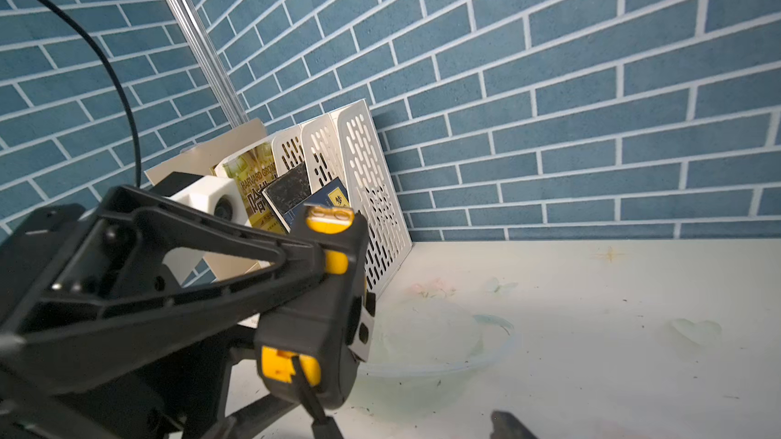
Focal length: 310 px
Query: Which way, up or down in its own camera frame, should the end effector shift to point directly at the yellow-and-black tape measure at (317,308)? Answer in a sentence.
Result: Aiming the end effector at the yellow-and-black tape measure at (317,308) requires, in the camera image, a move up.
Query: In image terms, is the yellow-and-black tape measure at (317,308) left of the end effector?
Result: yes
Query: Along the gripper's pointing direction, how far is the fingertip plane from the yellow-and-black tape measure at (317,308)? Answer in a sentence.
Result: Along the tool axis, the yellow-and-black tape measure at (317,308) sits beyond the tool tip by 3 cm.
